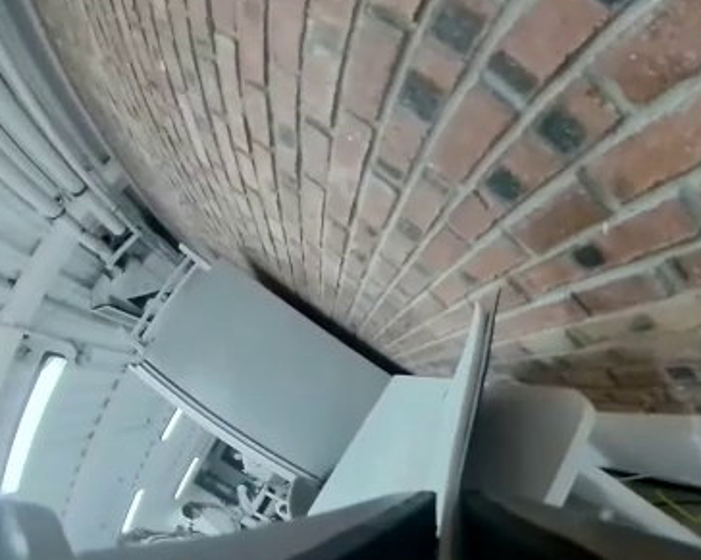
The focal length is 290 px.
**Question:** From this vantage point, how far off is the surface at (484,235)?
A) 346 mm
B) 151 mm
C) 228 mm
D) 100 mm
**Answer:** A)

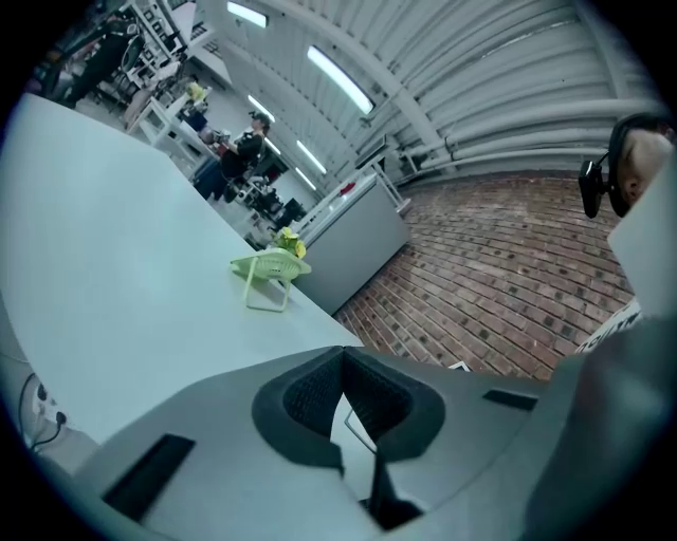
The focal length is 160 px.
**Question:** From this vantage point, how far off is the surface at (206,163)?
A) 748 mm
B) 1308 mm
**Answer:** B)

